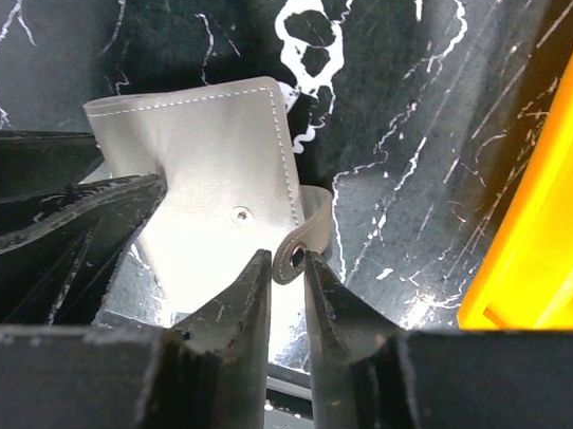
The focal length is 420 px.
- Is the surface at x=551, y=62 less than 6 cm away from where the picture was taken?
(1) Yes
(2) No
- 2
- In this photo, does the surface at x=465, y=110 lie less than 10 cm from the point the shot was taken from?
(1) No
(2) Yes
- 1
- which one closer to camera, the surface at x=255, y=89 or the surface at x=169, y=243?
(1) the surface at x=169, y=243
(2) the surface at x=255, y=89
- 2
- I want to know how far the surface at x=318, y=169 is from the camera.
(1) 9.5 cm
(2) 16.7 cm
- 2
- Quick sanity check: the surface at x=417, y=152 more than 21 cm out from the camera?
(1) Yes
(2) No
- 2
- What distance separates the surface at x=318, y=169 from the surface at x=551, y=62?
(1) 4.5 cm
(2) 1.2 cm
(3) 2.3 cm
(4) 8.7 cm
- 4
